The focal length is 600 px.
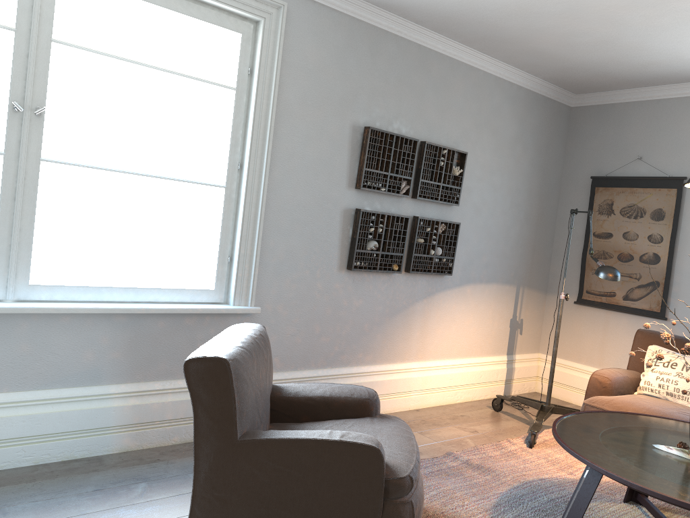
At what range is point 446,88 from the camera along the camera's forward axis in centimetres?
444

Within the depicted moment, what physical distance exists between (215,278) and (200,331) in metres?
0.31

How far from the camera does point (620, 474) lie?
229 cm

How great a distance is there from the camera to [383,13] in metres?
3.91

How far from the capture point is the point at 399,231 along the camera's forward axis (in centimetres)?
423

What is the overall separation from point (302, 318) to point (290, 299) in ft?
0.54

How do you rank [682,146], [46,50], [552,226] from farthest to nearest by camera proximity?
1. [552,226]
2. [682,146]
3. [46,50]

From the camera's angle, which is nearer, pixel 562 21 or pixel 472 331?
pixel 562 21

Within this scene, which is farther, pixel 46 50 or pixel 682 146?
pixel 682 146

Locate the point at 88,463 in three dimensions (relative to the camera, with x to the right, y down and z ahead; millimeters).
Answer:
(-1271, 1029, 2961)

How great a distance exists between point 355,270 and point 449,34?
1794 mm

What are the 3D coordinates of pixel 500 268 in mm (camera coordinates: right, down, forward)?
(1330, 116, 5094)

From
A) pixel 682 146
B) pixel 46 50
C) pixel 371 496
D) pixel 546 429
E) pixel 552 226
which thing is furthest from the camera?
pixel 552 226

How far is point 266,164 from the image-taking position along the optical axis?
3.50 meters

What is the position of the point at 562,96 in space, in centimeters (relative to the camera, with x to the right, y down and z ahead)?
(195, -141, 534)

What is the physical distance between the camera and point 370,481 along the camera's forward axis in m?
2.13

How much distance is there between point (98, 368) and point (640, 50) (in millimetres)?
3969

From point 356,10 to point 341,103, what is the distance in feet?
1.94

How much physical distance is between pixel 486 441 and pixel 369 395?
5.11 ft

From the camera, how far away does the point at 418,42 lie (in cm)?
419

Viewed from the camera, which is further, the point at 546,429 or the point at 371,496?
the point at 546,429

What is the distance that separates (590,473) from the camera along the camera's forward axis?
260 centimetres

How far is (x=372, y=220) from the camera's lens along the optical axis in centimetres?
404
